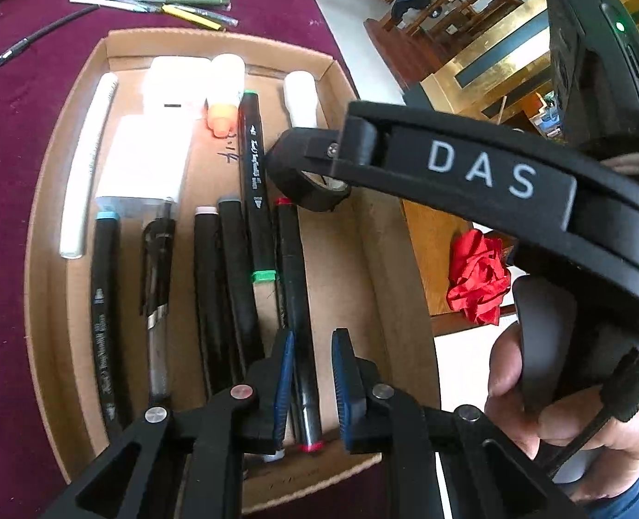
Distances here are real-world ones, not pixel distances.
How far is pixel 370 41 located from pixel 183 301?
294.1 centimetres

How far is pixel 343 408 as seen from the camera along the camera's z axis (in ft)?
0.246

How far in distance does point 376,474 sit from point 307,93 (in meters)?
0.297

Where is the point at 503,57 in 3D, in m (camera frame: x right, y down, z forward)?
(1.145, -1.251, 1.150)

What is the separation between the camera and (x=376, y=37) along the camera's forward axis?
208.4 centimetres

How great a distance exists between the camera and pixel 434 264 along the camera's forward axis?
0.687 metres

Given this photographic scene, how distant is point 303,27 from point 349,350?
0.396 metres

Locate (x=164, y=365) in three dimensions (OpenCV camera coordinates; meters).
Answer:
(-0.072, 0.049, 0.112)

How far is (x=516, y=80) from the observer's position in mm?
1175

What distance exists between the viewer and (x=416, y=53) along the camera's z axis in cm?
208.8

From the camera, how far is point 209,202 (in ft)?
0.527

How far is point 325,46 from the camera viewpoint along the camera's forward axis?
29.5cm

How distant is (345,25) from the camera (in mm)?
2019

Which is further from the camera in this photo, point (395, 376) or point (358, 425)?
point (395, 376)

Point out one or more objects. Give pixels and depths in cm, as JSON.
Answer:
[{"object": "red-tipped black marker", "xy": [297, 319], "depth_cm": 14.9}]

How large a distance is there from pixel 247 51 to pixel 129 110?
0.353 feet

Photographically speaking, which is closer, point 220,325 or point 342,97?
point 220,325
